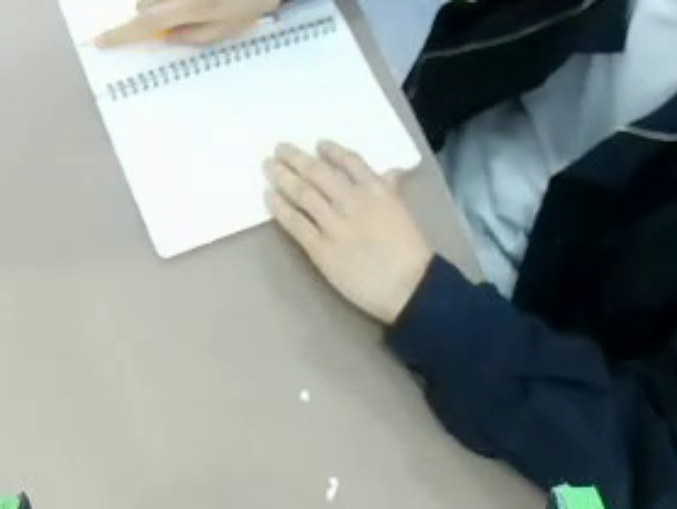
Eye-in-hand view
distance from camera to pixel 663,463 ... 537 mm
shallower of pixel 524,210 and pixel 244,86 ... pixel 244,86
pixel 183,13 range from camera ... 633 mm
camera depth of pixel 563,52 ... 691 mm
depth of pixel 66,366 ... 576 mm
